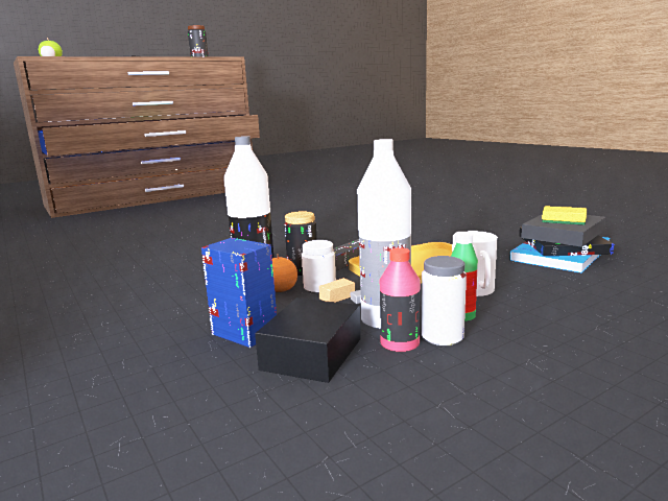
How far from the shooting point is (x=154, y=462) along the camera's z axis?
565mm

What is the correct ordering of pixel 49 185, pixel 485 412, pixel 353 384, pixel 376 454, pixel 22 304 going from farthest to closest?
pixel 49 185 → pixel 22 304 → pixel 353 384 → pixel 485 412 → pixel 376 454

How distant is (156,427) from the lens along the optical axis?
2.057ft

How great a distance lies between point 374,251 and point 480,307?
0.820 ft

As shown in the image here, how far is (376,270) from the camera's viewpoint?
837 millimetres

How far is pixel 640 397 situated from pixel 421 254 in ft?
2.116

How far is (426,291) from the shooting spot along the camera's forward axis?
78.3cm

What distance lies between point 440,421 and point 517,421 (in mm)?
90

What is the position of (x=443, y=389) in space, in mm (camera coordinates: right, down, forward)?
(146, 187, 679)

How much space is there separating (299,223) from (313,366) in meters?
0.450

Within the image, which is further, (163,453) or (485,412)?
(485,412)

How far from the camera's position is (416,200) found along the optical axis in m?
1.859

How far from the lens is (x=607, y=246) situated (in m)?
1.113

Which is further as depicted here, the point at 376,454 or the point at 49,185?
the point at 49,185

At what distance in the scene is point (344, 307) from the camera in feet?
2.633

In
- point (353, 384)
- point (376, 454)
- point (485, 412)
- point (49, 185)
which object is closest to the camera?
point (376, 454)

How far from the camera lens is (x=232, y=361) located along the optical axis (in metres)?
0.776

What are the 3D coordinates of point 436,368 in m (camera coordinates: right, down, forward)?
(0.148, 0.171, 0.731)

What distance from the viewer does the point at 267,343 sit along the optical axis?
28.59 inches

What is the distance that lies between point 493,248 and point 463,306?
0.729ft

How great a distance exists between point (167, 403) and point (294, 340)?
7.38 inches

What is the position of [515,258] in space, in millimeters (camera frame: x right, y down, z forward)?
(417, 18, 1168)

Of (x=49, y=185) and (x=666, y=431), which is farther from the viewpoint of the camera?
(x=49, y=185)
